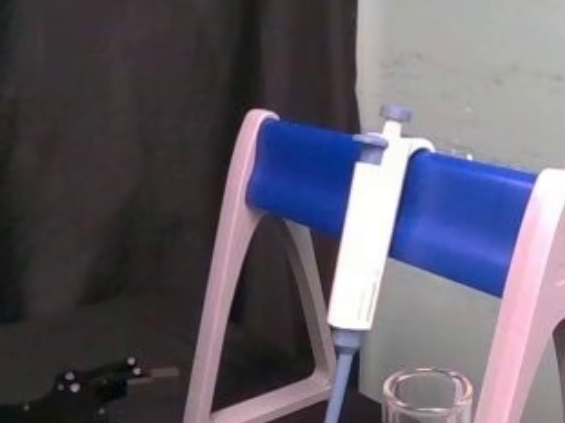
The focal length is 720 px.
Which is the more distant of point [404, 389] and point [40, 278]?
Point [40, 278] is further away.

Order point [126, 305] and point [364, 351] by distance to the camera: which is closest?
The nearer one is point [126, 305].

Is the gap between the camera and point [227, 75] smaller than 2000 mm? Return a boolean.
True

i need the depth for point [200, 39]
It's 875 mm away.

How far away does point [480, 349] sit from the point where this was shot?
Looks like 951 mm.

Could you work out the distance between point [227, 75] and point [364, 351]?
498 mm

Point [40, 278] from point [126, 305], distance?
approx 100 mm

